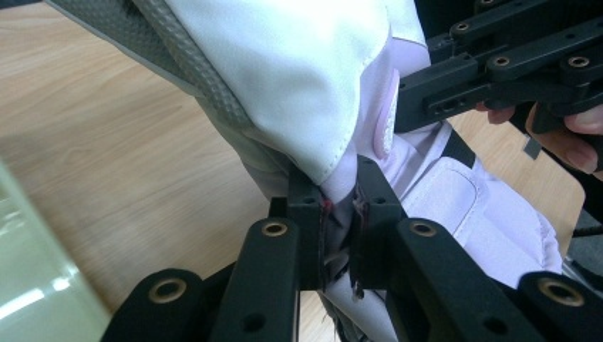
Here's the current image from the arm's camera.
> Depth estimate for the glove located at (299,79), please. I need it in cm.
7 cm.
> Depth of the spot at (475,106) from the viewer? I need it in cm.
13 cm.
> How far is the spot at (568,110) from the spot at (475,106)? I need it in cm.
3 cm.
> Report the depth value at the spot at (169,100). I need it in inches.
12 in.
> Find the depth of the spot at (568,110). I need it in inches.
5 in.
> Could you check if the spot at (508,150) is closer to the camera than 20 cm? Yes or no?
No.
